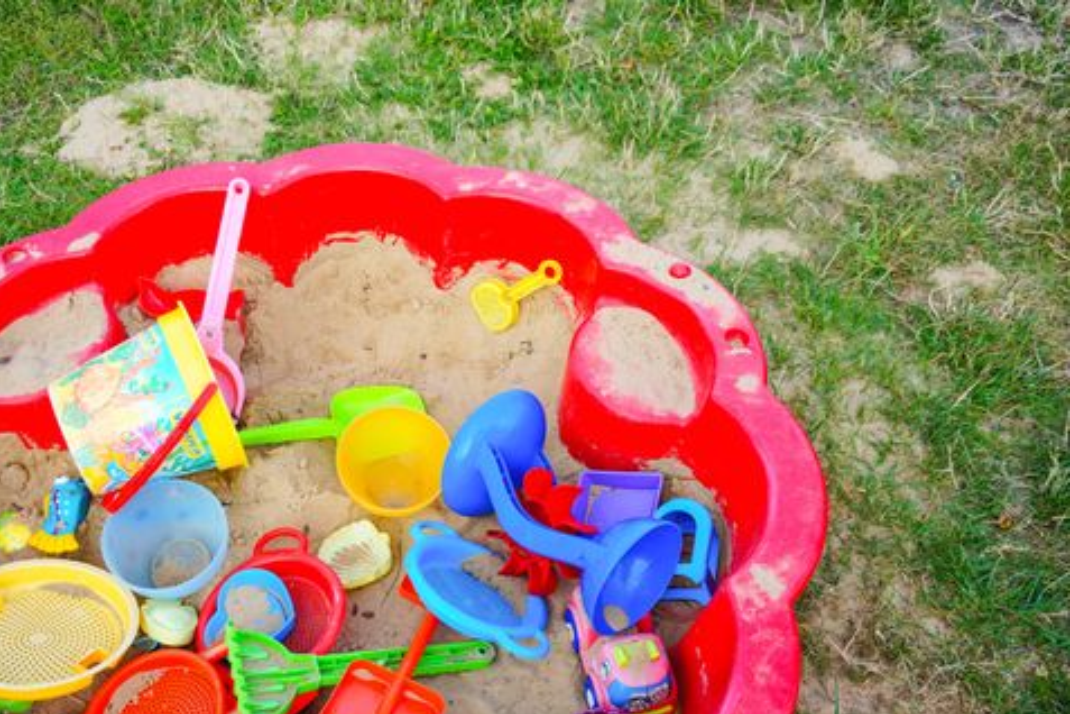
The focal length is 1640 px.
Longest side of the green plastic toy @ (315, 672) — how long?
0.21 metres
